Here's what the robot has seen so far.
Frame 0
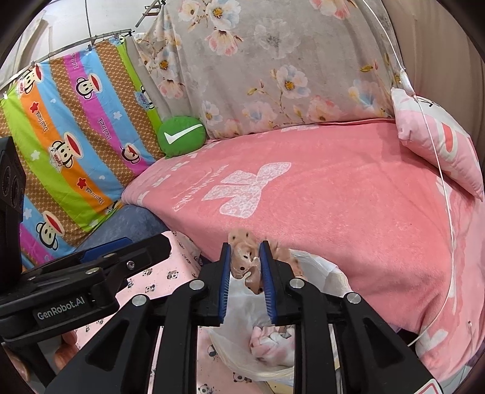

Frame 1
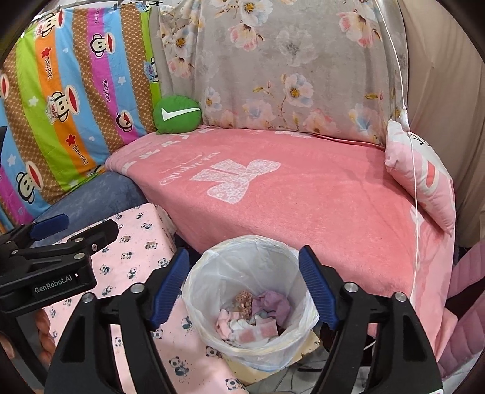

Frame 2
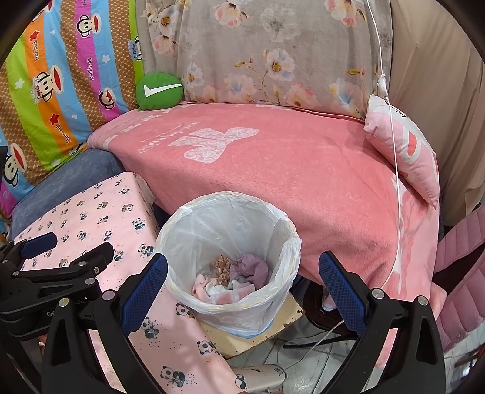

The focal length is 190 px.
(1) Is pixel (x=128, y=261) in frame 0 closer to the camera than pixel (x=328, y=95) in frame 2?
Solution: Yes
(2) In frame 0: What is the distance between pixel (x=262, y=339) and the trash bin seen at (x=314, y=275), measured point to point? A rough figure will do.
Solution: ~198 millimetres
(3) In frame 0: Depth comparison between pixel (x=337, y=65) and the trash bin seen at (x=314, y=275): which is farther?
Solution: Pixel (x=337, y=65)
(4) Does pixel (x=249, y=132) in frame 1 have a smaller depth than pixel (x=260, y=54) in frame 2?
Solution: No
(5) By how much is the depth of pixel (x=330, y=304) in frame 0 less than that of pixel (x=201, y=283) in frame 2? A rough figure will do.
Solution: 334 millimetres
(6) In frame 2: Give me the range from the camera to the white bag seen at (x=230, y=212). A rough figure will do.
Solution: ~417 millimetres
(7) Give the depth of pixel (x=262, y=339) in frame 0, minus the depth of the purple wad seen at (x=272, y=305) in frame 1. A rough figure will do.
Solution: -65 millimetres
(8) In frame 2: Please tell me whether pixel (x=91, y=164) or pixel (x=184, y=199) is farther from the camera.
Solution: Pixel (x=91, y=164)
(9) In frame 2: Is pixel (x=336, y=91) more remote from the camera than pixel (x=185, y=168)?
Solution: Yes
